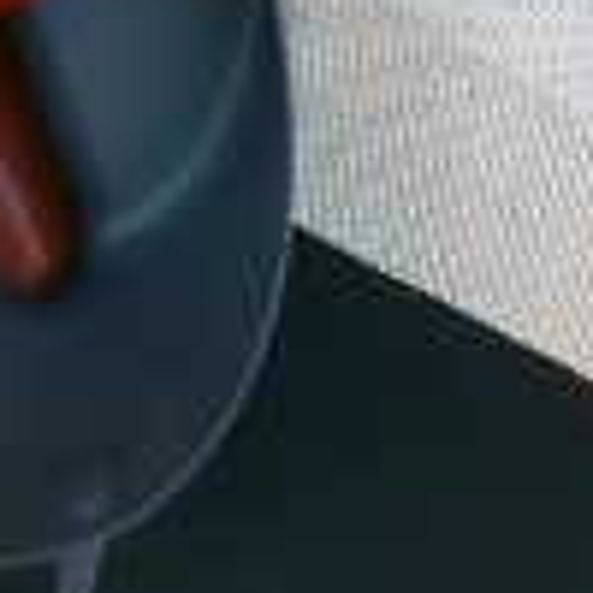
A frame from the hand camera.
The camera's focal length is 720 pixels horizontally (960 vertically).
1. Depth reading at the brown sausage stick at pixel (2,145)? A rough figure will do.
15 cm
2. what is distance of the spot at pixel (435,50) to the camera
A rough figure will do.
15 cm
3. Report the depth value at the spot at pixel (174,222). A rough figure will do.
16 cm
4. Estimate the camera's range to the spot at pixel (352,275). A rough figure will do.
16 cm
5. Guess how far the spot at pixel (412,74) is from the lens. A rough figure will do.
15 cm
